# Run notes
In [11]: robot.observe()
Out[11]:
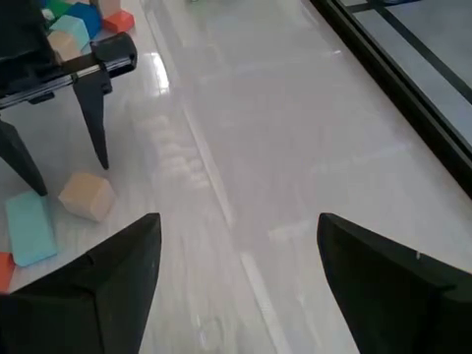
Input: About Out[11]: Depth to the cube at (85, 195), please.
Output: about 253 mm
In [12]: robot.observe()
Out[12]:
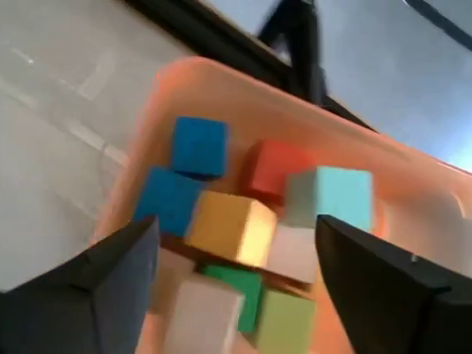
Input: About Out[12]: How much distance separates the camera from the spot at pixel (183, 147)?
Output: about 173 mm
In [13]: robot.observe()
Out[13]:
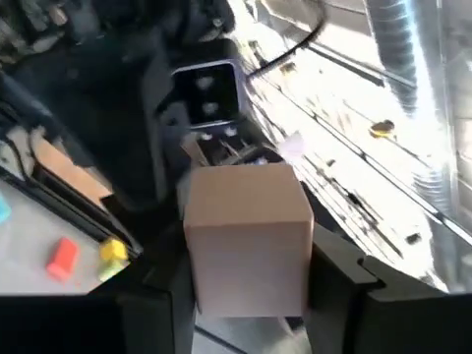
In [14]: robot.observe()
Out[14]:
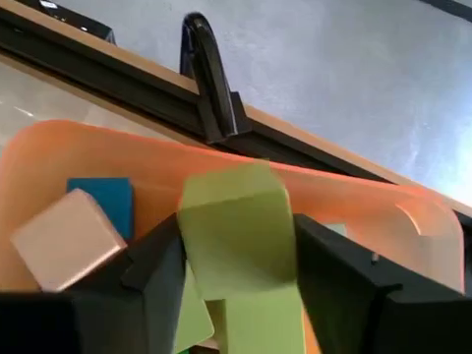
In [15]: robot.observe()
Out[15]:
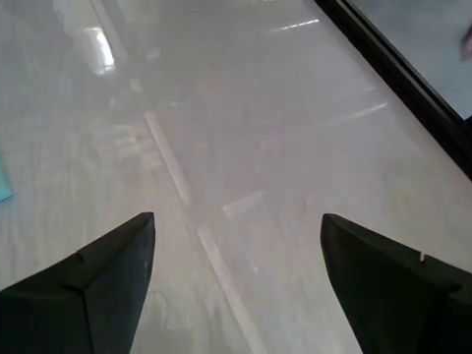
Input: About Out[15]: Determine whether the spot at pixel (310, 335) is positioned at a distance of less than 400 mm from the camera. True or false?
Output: true
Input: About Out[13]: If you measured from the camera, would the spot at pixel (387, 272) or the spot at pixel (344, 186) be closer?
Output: the spot at pixel (387, 272)
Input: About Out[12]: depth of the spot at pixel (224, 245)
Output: about 149 mm
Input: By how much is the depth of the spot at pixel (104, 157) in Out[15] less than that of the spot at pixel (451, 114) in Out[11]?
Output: 1250 mm
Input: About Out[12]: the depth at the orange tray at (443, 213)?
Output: about 209 mm
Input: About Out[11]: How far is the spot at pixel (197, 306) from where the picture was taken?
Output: about 249 mm
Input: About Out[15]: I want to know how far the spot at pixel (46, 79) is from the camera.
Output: about 276 mm
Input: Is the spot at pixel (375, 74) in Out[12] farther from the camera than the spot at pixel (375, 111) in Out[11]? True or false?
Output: true
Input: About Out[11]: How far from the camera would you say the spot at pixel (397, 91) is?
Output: about 379 mm
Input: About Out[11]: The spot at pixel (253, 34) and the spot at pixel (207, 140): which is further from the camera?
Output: the spot at pixel (253, 34)
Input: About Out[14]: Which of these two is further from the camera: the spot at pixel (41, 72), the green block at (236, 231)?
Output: the spot at pixel (41, 72)
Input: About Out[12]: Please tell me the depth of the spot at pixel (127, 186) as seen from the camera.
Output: about 140 mm
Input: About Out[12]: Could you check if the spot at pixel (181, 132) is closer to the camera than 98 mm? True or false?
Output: false
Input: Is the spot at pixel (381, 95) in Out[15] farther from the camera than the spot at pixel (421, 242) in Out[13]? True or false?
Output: false
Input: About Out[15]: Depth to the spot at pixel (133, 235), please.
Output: about 82 mm
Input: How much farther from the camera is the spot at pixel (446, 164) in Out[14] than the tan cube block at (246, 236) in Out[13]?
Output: 1269 mm
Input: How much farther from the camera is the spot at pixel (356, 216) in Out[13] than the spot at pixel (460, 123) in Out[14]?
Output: 2664 mm
